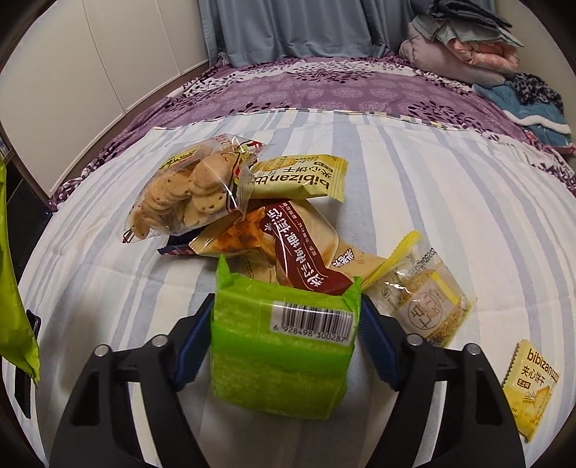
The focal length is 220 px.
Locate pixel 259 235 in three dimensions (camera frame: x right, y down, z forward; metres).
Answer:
(-0.015, -0.001, 0.122)

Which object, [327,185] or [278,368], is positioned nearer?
[278,368]

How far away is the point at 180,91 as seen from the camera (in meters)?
0.818

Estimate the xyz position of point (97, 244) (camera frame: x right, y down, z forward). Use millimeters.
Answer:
(-230, 9, 195)

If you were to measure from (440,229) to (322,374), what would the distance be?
13.8cm

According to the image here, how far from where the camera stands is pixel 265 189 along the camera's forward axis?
0.408 ft

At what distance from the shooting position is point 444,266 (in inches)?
3.79

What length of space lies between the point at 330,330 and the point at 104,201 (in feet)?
1.250

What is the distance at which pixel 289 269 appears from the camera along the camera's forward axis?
0.372ft

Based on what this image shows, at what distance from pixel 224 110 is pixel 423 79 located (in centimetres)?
83.9

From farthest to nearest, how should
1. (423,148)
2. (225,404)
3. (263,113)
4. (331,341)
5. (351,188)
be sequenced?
(263,113), (423,148), (351,188), (225,404), (331,341)

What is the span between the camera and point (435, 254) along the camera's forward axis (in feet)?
0.330

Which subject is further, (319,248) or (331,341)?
(319,248)

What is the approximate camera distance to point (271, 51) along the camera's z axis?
922mm

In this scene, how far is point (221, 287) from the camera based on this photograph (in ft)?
0.282

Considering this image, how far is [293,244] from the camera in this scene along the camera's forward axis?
0.386 ft

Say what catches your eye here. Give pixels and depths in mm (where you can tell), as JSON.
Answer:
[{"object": "purple floral bed", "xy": [305, 86], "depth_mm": 605}, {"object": "clear sesame bar pack", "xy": [421, 291]}, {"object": "yellow bibizan pack", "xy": [298, 176], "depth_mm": 123}, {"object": "barcode", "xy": [313, 321], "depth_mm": 76}, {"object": "striped white cloth", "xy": [432, 173], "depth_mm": 188}]

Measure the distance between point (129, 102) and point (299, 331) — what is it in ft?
3.298
